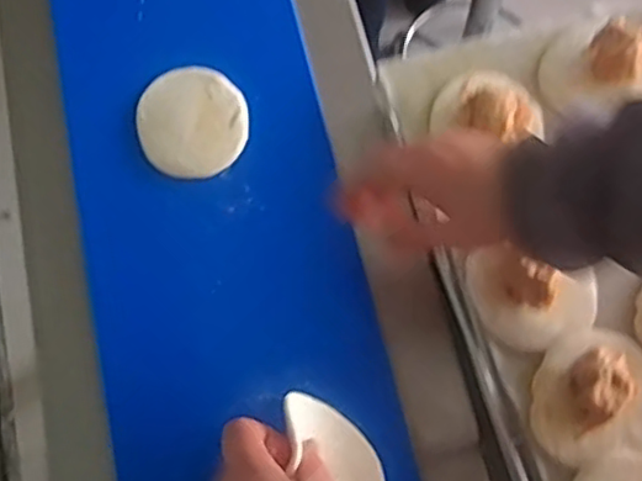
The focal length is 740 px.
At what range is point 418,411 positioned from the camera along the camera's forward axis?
0.534 metres

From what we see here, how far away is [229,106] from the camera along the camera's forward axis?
0.601 meters

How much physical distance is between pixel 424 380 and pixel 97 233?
0.267 metres

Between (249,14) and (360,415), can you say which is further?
(249,14)

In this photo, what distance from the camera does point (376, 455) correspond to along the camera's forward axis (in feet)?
1.686

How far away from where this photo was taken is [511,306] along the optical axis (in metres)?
0.509

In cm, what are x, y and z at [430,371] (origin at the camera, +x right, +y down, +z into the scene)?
(8.1, 9.6, 54.2)

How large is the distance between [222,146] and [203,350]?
159 millimetres

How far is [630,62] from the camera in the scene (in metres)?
0.553

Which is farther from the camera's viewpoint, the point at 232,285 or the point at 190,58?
the point at 190,58

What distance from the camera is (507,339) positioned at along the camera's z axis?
50.9 centimetres

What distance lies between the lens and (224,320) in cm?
55.6

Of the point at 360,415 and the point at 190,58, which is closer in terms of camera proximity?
the point at 360,415

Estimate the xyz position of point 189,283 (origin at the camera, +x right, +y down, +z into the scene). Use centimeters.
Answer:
(-9.8, 3.2, 56.1)

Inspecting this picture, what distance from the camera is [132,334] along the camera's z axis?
54.3cm

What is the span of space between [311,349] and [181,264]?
11.7 cm

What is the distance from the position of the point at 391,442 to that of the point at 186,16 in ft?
1.286

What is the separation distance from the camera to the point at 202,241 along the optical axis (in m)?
0.572

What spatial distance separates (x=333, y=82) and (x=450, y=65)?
96mm

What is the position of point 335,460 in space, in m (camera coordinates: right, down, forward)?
(0.011, 0.147, 0.496)

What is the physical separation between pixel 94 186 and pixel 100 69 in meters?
0.107
